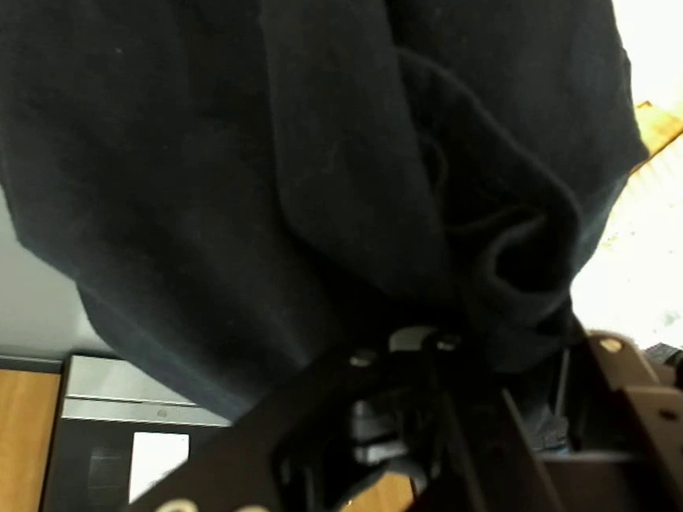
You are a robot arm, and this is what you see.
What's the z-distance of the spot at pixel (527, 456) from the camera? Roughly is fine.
83 mm
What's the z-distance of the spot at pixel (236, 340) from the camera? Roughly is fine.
159 mm
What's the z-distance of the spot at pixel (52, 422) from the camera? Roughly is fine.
2216 mm
